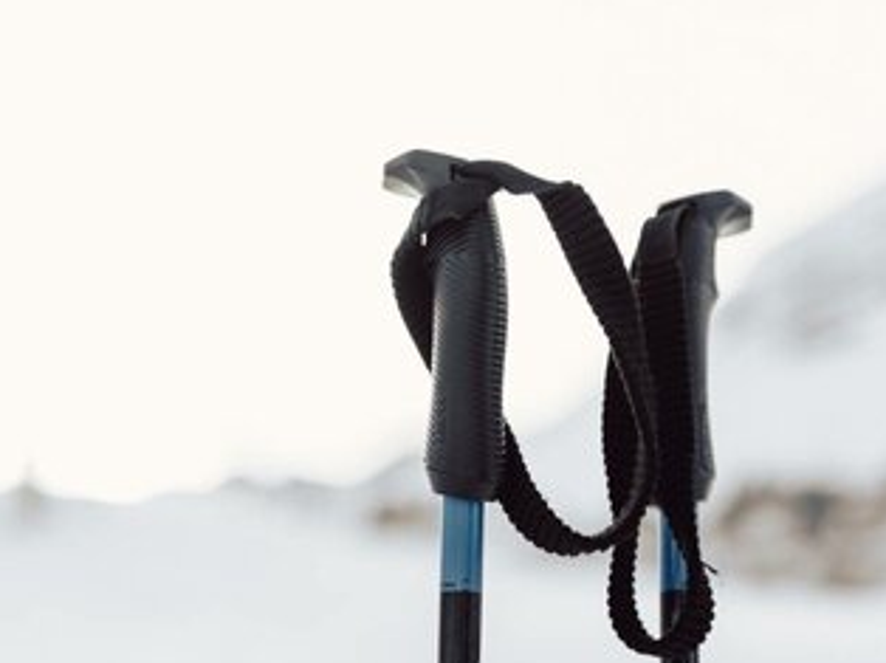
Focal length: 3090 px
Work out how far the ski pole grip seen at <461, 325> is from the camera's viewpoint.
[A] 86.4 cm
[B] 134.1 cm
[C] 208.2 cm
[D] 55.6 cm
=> B
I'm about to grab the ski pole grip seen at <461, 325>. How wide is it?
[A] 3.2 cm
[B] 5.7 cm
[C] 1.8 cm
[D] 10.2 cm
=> A
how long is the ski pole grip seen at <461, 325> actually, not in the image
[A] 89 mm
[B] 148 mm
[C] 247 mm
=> B
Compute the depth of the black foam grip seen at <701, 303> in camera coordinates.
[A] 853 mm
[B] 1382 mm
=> B
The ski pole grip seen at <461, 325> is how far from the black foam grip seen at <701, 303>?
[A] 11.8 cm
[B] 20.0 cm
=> A
